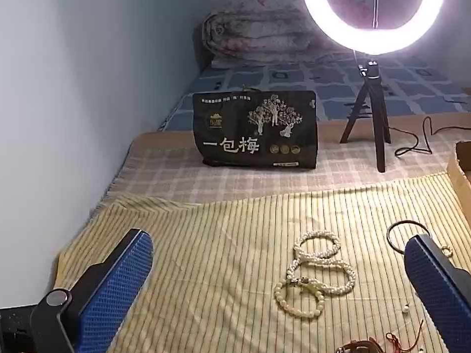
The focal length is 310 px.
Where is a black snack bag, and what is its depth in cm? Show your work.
Position in the image: (239, 128)
Edge pixels: (193, 129), (316, 129)
Size in pixels = 316 - 193 = 123 px
Actual size ~ 23.7 cm
Depth = focal length * actual size / size in pixels = 310 * 23.7 / 123 = 59.7 cm
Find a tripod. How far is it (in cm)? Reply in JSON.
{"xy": [373, 83], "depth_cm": 54.5}
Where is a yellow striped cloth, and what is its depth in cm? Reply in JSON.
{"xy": [203, 348], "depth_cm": 28.7}
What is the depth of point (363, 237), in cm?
42.2
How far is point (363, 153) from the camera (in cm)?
62.0
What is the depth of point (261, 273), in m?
0.381
